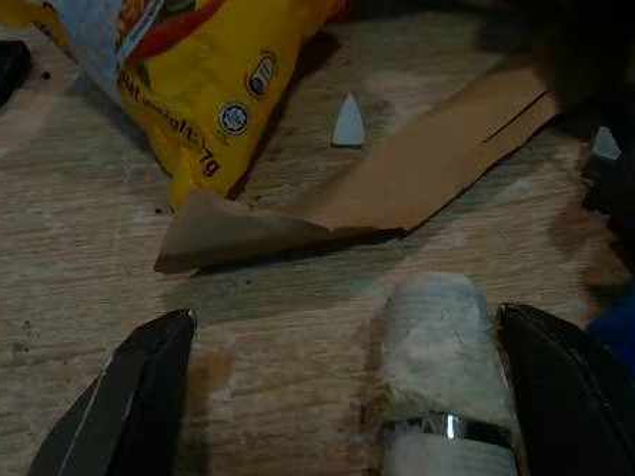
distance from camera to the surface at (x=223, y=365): 5 in
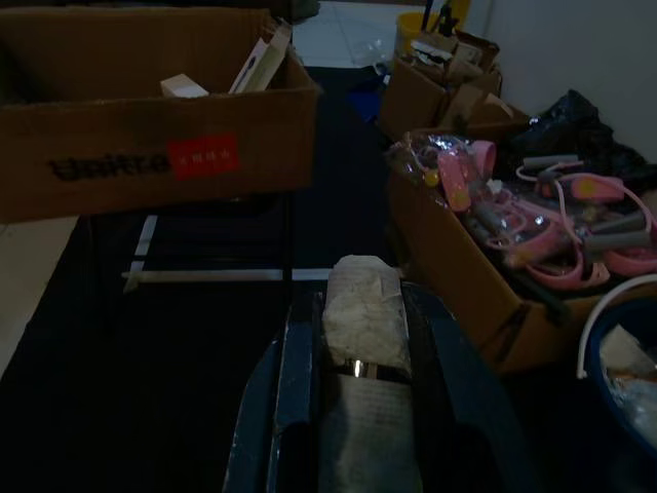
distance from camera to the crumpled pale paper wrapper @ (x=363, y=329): 3 in
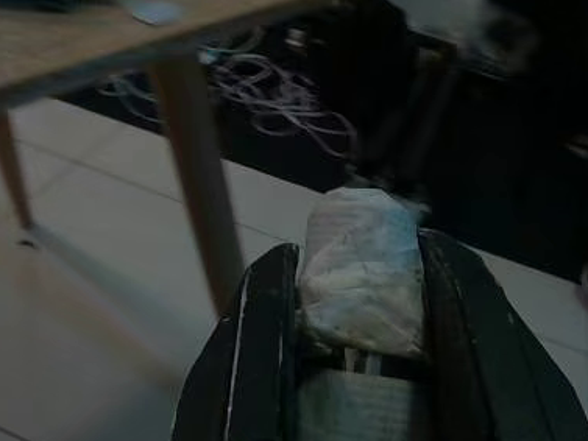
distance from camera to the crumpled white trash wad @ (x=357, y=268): 4 in
